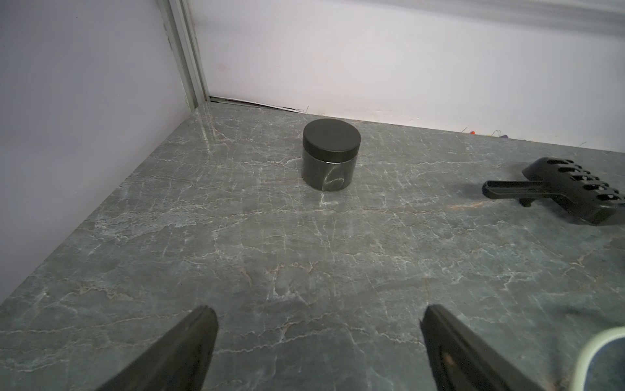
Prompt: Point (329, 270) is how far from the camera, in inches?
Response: about 8.1 in

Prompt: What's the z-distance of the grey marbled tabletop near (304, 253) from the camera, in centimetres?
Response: about 21.6 cm

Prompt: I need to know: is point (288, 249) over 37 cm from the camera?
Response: no

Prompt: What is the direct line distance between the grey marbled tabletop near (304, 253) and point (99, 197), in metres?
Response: about 0.256 m

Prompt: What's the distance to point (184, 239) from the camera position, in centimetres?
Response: about 21.7 cm

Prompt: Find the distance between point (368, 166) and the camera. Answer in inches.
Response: about 12.5 in

